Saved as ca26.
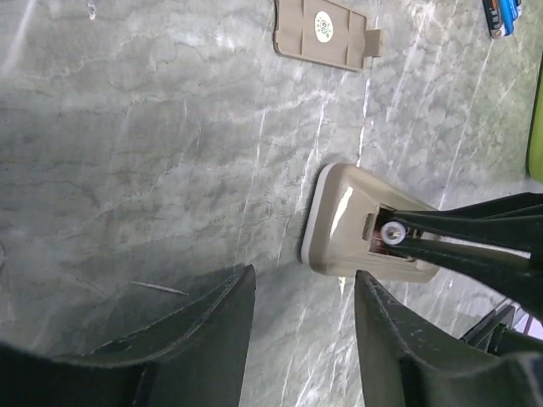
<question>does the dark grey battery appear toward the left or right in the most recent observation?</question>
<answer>right</answer>
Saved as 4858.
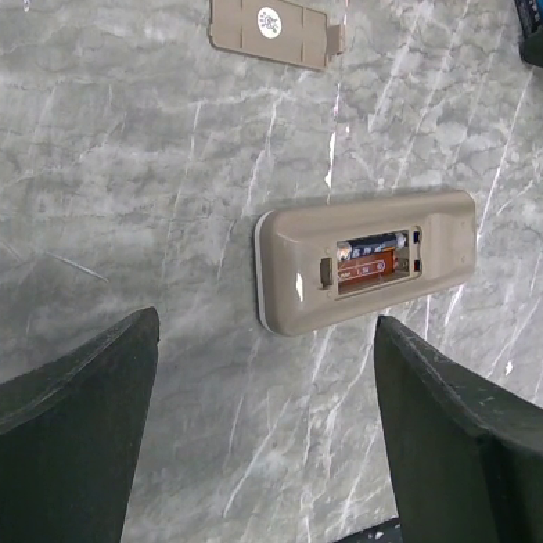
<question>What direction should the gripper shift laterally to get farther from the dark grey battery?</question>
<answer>left</answer>
